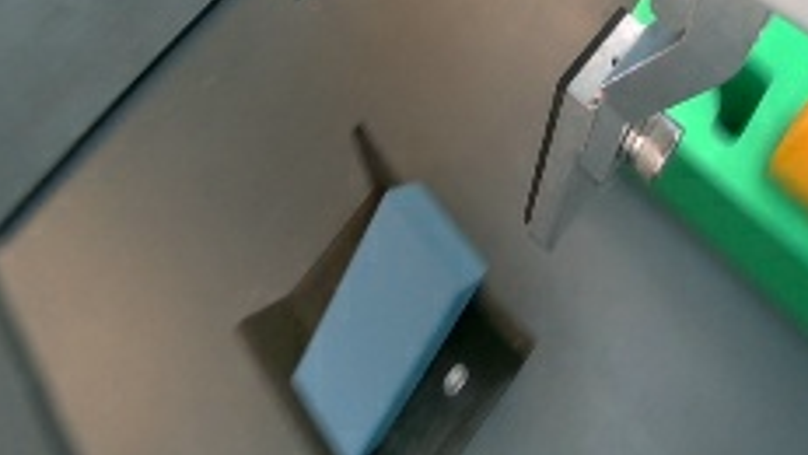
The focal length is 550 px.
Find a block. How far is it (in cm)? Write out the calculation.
Location: (414, 274)
Endpoints: (334, 296), (431, 357)
Size in the image = sqrt((431 - 334)**2 + (357 - 296)**2) = 115 px
Real size ~ 5.4 cm
Depth = focal length * real size / size in the image = 550 * 5.4 / 115 = 25.8 cm
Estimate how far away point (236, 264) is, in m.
0.35
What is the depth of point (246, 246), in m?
0.35
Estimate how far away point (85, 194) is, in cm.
37.5
